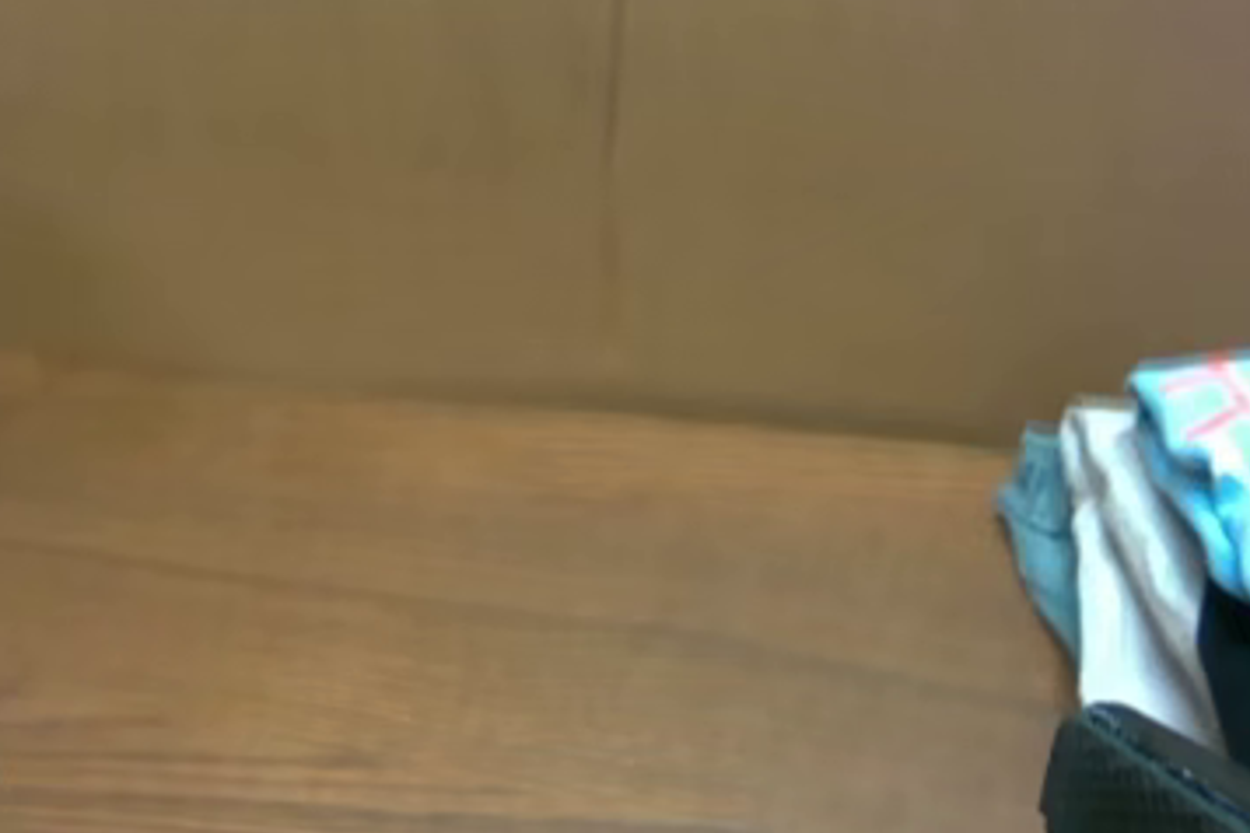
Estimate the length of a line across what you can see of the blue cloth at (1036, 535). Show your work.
Real size ≈ 9.0 cm
Edge pixels: (1025, 432), (1046, 620)
Apparent size = √((1046 − 1025)² + (620 − 432)²) = 189 px
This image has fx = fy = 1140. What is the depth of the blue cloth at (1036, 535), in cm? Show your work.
Distance from the camera = focal length × real size / apparent size = 1140 × 9.0 / 189 = 54.3 cm
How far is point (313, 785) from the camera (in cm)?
49.2
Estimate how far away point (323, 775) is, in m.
0.495
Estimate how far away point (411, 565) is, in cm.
59.5
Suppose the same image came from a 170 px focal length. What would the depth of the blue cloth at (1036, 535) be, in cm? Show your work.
Distance from the camera = focal length × real size / apparent size = 170 × 9.0 / 189 = 8.1 cm
